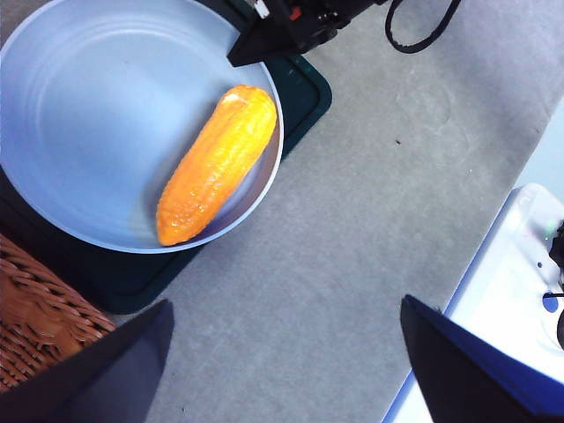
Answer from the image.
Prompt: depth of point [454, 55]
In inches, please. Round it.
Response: 18 inches

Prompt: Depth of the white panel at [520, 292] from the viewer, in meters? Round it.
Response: 0.40 meters

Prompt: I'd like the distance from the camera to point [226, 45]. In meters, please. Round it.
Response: 0.35 meters

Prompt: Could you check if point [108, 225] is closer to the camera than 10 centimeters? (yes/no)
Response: No

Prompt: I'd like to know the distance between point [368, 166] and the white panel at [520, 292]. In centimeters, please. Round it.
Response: 20 centimeters

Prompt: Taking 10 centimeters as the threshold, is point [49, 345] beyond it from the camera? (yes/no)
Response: Yes

